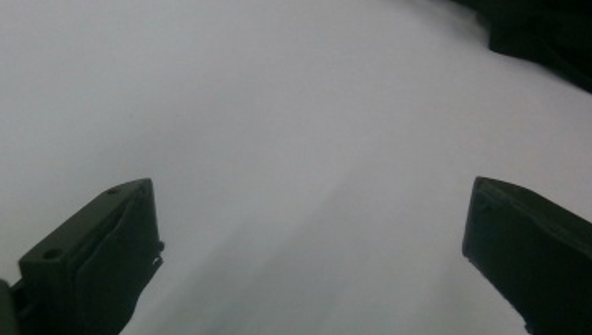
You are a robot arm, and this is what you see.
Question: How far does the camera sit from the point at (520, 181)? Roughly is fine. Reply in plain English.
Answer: It's 17 cm away.

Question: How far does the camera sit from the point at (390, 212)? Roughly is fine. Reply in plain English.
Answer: It's 15 cm away.

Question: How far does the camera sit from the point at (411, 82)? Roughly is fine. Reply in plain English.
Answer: It's 20 cm away.

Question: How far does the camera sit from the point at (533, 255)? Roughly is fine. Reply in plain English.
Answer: It's 7 cm away.

